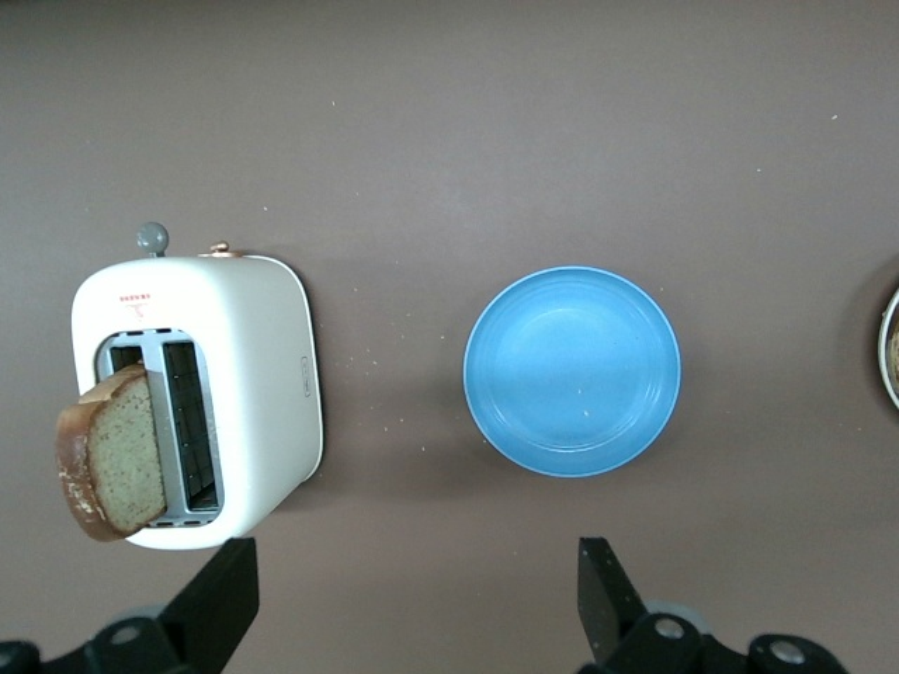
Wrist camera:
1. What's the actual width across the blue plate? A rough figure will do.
Width-wise, the blue plate comes in at 8 inches.
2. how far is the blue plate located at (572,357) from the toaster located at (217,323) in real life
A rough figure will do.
distance from the toaster located at (217,323) to the blue plate located at (572,357) is roughly 12 inches
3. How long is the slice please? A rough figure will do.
Tip to tip, the slice measures about 4 inches.
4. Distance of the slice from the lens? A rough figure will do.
The slice has a depth from the camera of 14 inches.
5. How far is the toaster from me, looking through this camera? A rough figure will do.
Looking through the camera, the toaster is about 15 inches away.
